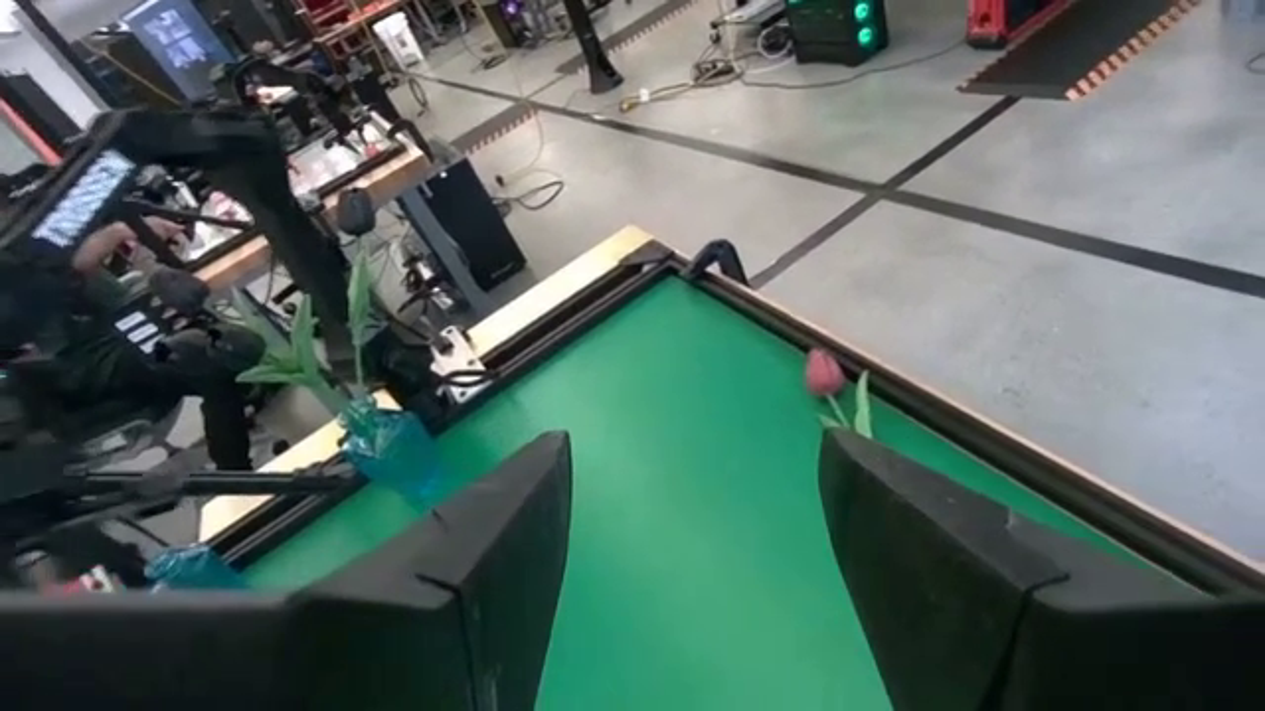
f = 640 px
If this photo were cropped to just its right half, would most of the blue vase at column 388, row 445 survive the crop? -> no
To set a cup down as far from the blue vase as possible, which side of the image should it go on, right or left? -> right
